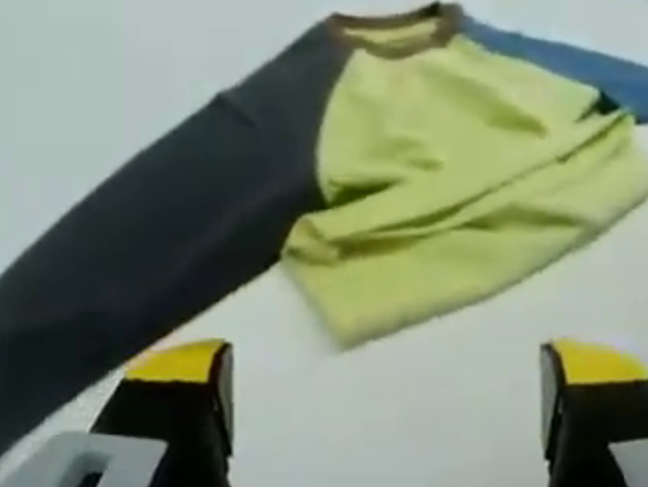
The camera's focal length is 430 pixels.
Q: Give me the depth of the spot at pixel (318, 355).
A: 9.4 in.
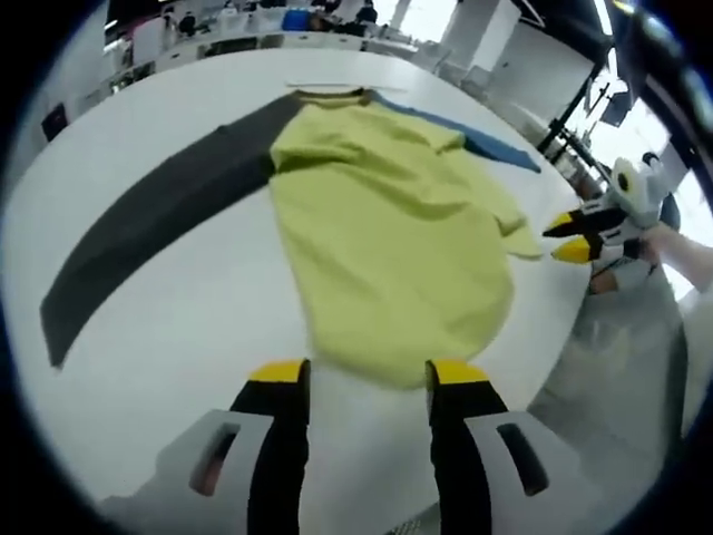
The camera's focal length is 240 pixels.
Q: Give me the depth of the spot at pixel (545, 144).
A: 27.1 in.
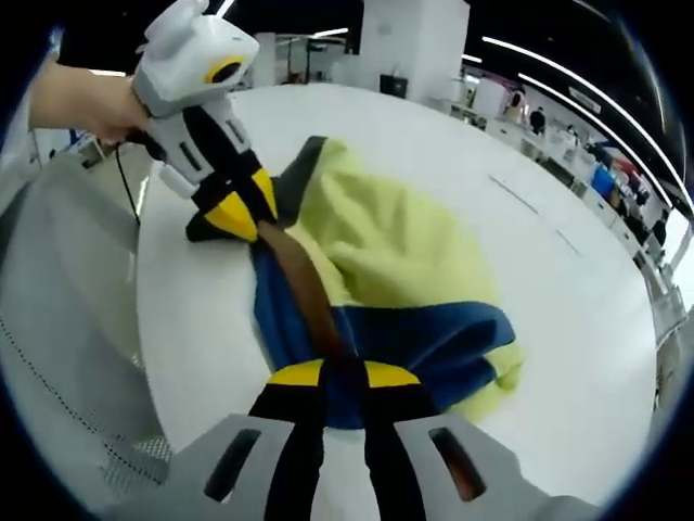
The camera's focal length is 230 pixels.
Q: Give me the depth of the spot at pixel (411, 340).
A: 4.0 in.
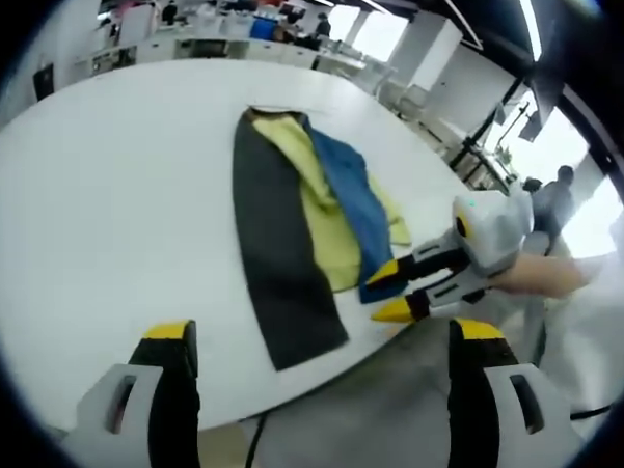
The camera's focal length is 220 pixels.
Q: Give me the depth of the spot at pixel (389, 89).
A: 112.5 in.
